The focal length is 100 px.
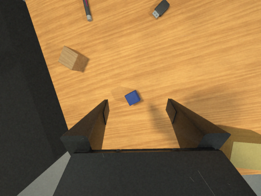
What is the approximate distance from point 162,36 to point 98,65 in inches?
6.71

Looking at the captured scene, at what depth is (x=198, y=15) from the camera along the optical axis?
218mm

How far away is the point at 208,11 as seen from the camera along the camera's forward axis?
21.5 cm

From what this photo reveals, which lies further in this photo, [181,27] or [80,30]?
[80,30]

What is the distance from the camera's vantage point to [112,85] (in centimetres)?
27.5

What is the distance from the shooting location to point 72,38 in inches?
10.72

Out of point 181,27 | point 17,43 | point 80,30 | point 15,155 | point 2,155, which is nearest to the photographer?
point 181,27

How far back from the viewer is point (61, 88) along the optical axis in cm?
30.2

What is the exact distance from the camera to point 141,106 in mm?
271

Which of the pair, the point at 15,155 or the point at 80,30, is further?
the point at 15,155

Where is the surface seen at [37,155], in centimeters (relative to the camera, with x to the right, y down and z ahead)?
(-42.4, 26.0, 47.2)

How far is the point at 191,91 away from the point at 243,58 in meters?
0.120

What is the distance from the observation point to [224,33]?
21.6 centimetres

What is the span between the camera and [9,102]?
41.6cm

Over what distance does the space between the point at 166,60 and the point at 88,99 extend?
0.753 feet

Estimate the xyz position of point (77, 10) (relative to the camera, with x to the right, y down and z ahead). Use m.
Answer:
(-0.132, -0.219, 0.258)

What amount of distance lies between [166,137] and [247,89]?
0.206 meters
